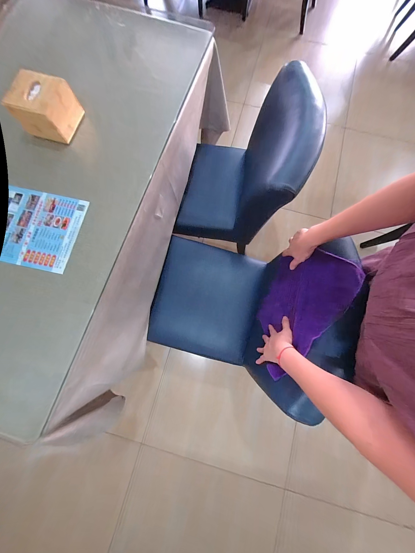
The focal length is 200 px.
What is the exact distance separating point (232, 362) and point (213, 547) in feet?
4.200

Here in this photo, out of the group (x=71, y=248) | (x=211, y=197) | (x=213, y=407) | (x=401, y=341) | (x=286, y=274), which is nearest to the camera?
(x=401, y=341)

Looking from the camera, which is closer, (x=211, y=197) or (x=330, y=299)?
(x=330, y=299)

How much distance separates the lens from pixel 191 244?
87.6 centimetres

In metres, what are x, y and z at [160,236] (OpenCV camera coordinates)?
(-0.171, -0.147, 0.743)

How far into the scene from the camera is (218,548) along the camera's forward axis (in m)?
1.157

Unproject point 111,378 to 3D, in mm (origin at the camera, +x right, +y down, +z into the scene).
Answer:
(-298, 316, 637)

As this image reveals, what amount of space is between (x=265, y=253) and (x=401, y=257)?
105.0 centimetres

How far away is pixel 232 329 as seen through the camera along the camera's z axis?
829mm

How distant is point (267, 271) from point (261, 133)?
51.5cm

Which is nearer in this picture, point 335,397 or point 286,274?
point 335,397

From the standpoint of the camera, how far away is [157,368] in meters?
1.161

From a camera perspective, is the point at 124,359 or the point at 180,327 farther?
the point at 180,327

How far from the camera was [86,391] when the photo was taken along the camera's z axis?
21.59 inches

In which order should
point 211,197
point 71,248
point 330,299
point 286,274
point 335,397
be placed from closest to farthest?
1. point 335,397
2. point 330,299
3. point 71,248
4. point 286,274
5. point 211,197

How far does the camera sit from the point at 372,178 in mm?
1593

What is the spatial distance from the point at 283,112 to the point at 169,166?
0.386 m

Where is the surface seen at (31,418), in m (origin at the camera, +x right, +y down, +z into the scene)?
(-0.369, 0.297, 0.436)

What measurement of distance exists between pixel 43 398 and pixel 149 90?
85.9cm

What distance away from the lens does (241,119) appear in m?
1.575

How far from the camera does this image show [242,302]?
85.4cm

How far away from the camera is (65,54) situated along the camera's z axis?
30.34 inches

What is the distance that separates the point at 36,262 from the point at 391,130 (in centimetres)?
226.2
